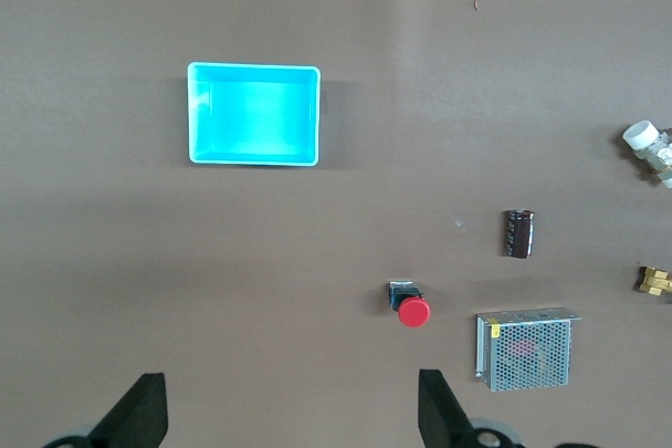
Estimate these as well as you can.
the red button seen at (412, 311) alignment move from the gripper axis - right: 119 millimetres, down: 79 millimetres
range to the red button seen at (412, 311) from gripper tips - 375 millimetres
